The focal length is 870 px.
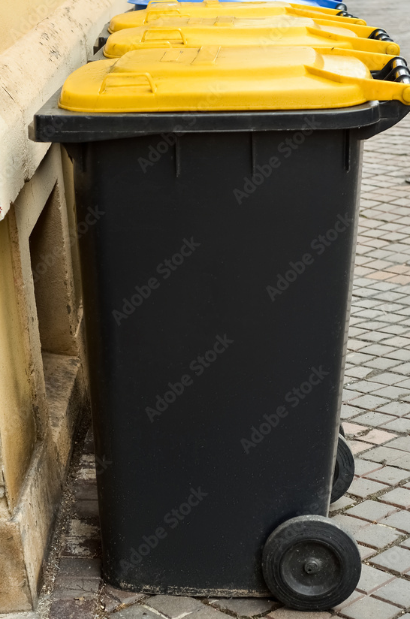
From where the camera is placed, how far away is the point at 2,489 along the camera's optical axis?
8.44 ft

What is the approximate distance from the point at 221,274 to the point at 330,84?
23.4 inches

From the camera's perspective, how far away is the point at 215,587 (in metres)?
2.74

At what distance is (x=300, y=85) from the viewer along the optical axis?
229 centimetres

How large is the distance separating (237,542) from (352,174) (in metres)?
1.18

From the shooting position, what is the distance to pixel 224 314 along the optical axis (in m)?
2.44

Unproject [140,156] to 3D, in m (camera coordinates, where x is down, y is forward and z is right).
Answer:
(-0.41, 2.33, -0.17)

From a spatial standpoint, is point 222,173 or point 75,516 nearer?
point 222,173

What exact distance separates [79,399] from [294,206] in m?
1.72

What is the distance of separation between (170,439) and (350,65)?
4.03 ft

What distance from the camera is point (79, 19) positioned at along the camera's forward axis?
403 cm

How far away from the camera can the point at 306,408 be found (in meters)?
2.57

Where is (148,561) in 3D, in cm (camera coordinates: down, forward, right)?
(79, 273, -18)

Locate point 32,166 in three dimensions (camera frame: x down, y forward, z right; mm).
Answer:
(-469, 2839, -565)

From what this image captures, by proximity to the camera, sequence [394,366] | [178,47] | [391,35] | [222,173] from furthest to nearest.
1. [391,35]
2. [394,366]
3. [178,47]
4. [222,173]

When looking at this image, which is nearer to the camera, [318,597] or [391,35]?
[318,597]

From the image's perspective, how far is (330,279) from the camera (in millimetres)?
2452

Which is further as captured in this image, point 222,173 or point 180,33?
point 180,33

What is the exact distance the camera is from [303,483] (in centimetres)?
265

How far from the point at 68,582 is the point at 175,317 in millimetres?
978

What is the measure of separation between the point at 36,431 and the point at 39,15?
1656mm

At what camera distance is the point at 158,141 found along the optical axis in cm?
231

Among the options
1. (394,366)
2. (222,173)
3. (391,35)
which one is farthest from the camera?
(391,35)
